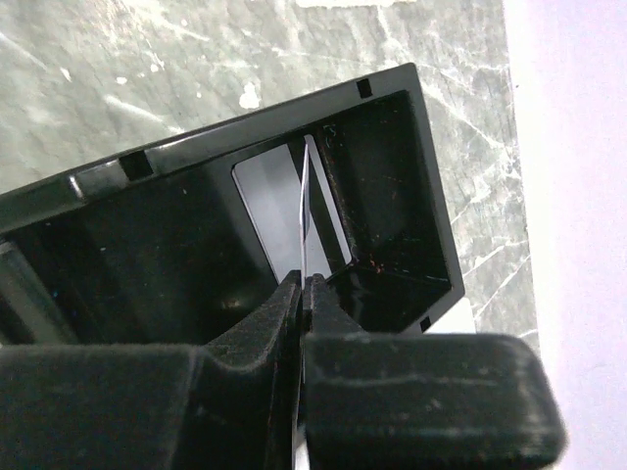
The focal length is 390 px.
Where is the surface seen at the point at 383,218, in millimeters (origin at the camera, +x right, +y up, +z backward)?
(35, 7, -213)

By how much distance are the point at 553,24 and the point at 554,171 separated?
5.25 inches

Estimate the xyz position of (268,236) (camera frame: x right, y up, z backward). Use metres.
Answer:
(-0.029, -0.002, -0.215)

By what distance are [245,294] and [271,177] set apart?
0.065 meters

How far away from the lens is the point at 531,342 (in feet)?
1.401

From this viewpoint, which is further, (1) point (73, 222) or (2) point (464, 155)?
(2) point (464, 155)

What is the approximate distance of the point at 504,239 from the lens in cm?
37.2

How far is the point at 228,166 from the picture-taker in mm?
197

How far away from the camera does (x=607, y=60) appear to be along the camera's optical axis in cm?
31.4

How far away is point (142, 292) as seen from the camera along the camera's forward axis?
0.179 m

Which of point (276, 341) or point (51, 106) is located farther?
point (51, 106)

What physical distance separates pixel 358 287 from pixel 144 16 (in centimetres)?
17.3

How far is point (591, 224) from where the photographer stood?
0.372 m

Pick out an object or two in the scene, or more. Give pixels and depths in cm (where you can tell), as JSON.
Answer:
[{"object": "thin credit card", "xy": [306, 201]}, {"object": "tray", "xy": [391, 93], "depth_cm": 15.8}]

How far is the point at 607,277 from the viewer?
1.236 ft

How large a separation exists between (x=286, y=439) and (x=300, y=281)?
62 mm

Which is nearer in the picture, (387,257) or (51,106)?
(51,106)

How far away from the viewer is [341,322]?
0.091 m
